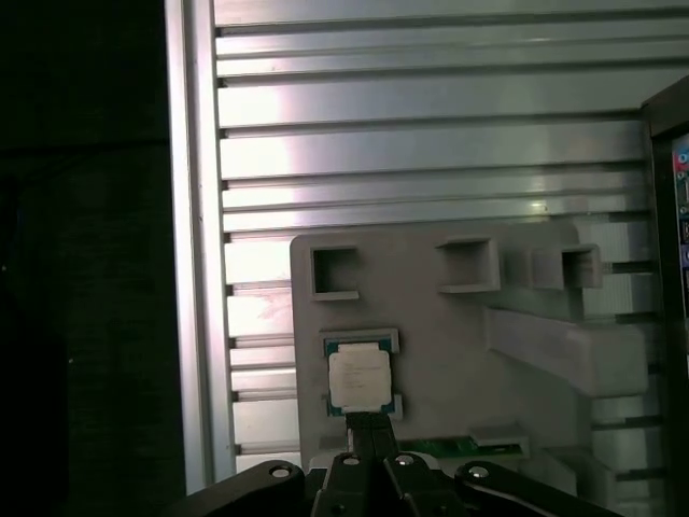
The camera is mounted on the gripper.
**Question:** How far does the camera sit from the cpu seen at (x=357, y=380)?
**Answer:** ~29.9 cm

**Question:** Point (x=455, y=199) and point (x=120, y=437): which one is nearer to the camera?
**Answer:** Point (x=455, y=199)

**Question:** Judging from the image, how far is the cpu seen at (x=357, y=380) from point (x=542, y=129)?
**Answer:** ~23.7 cm

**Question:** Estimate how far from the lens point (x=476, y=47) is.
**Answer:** ~33.1 cm

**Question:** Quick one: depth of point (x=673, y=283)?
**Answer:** ~31.0 cm

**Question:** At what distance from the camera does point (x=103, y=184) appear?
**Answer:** ~115.8 cm

